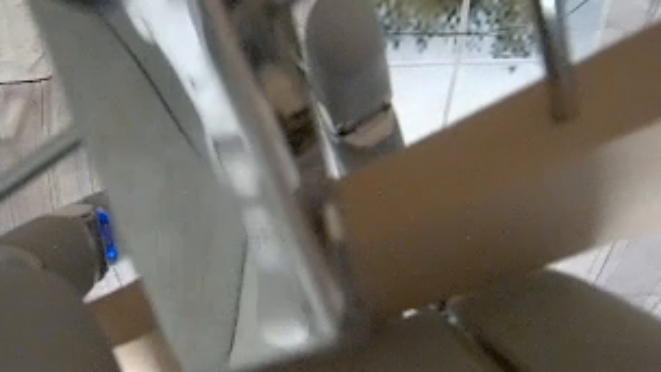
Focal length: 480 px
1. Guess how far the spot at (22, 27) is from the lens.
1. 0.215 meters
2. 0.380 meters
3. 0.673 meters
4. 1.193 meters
2
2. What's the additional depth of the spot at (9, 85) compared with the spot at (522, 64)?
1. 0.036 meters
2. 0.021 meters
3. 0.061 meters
3
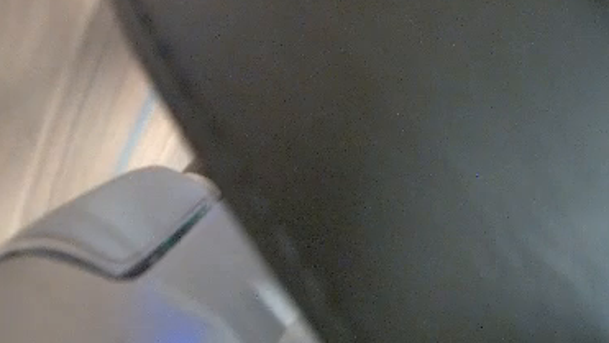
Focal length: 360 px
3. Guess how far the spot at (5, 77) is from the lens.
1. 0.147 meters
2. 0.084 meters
1
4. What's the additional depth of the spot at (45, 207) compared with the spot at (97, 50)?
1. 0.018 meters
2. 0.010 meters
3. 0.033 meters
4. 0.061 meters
4
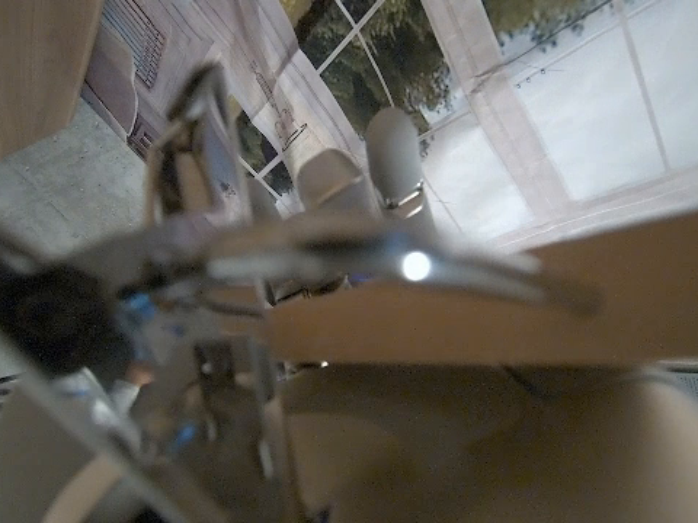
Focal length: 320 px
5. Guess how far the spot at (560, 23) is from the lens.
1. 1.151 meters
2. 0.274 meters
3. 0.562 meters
2
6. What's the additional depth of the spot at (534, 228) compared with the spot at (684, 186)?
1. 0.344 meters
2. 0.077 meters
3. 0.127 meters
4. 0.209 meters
2
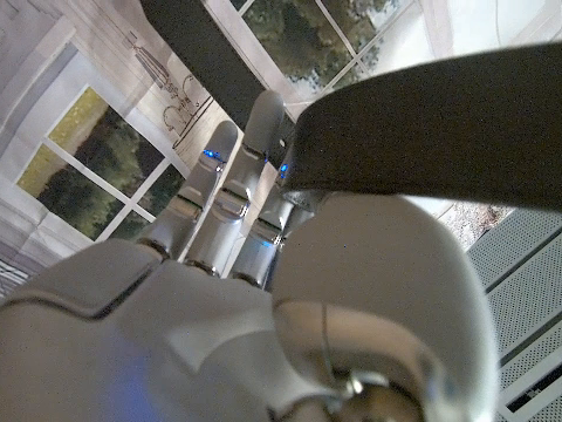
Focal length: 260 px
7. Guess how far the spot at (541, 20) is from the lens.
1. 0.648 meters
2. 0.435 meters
2
